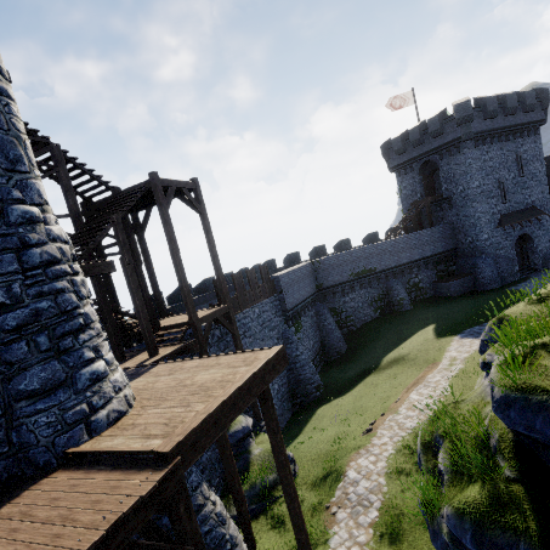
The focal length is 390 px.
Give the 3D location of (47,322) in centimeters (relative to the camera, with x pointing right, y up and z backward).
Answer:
(-427, -91, -704)

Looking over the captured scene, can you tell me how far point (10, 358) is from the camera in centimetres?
633

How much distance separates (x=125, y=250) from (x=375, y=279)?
1111 inches

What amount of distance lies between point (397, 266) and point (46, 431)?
35.5m

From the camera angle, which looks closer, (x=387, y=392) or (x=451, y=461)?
(x=451, y=461)

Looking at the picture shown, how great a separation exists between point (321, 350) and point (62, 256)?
27981mm

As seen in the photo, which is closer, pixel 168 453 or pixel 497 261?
pixel 168 453

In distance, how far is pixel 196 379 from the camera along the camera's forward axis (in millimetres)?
9024

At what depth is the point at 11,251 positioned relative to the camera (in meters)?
6.82

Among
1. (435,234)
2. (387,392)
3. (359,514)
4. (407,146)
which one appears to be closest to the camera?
(359,514)

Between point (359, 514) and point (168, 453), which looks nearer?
point (168, 453)

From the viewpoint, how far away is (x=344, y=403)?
2348 centimetres

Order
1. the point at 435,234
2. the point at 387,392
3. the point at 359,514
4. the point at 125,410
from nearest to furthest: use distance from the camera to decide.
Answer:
the point at 125,410 < the point at 359,514 < the point at 387,392 < the point at 435,234

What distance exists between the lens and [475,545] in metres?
5.97

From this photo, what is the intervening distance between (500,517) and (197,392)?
19.0 ft

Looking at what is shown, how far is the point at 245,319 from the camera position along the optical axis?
22.2 metres

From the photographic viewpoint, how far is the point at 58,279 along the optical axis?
7.49 metres

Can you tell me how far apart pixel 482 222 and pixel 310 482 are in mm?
32369

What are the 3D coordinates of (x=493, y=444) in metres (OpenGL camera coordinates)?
(4.18, -3.29, -7.37)

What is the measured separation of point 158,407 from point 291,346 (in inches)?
757

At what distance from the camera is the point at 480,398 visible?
919cm

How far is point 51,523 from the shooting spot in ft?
14.8

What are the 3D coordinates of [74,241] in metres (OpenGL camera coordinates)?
(-6.71, 1.08, -12.83)
